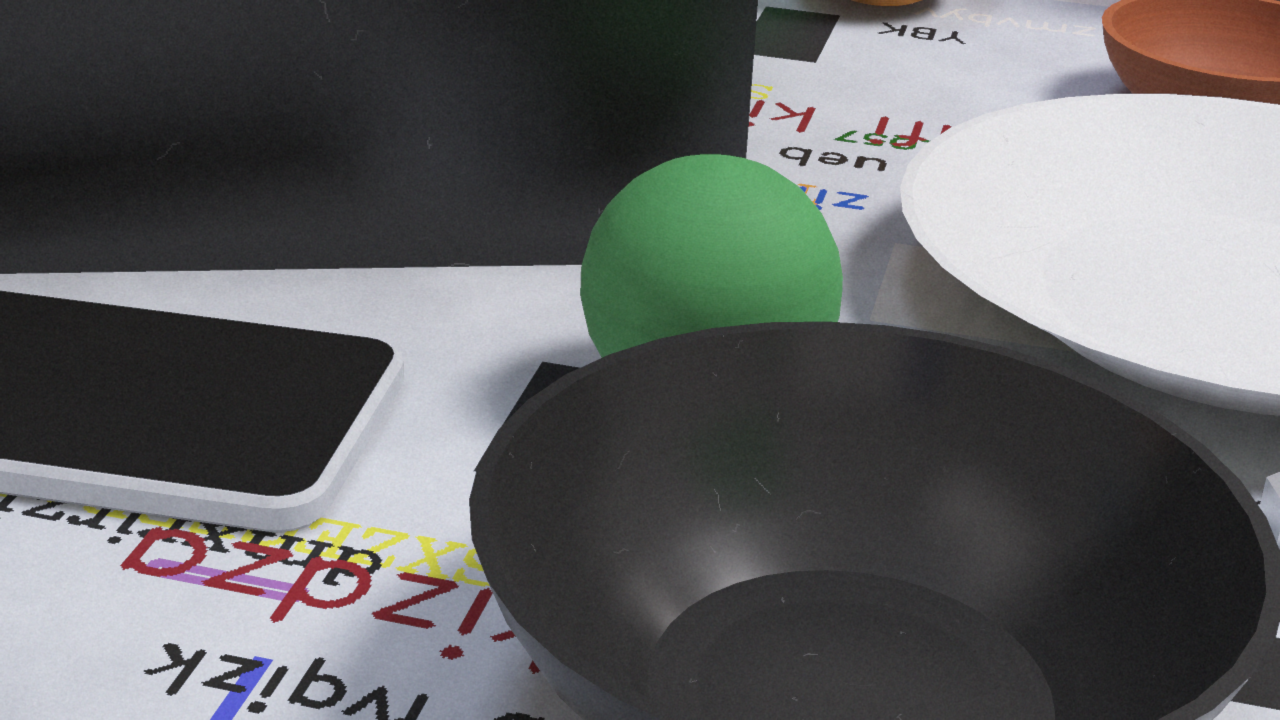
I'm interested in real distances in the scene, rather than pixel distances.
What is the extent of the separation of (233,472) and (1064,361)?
19.6cm

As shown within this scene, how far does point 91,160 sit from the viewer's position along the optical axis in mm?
464

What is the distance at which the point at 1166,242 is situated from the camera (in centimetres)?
51.1

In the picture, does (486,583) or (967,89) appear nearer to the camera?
(486,583)

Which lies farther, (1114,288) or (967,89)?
(967,89)

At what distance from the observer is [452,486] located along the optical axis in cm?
40.1

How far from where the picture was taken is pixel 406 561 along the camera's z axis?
37.7 centimetres

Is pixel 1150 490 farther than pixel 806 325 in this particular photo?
No

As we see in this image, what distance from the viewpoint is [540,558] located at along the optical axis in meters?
0.337

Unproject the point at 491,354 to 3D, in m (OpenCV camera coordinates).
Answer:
(-0.034, -0.001, 0.451)

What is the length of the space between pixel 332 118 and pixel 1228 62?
30.7cm

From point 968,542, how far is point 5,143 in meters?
0.245

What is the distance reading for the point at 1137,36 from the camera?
618mm

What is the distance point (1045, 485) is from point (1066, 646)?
33mm

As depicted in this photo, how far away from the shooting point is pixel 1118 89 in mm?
621

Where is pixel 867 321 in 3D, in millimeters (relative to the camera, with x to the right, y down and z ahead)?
(55, -9, 473)

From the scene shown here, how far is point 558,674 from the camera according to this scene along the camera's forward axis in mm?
289

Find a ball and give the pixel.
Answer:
(707,254)
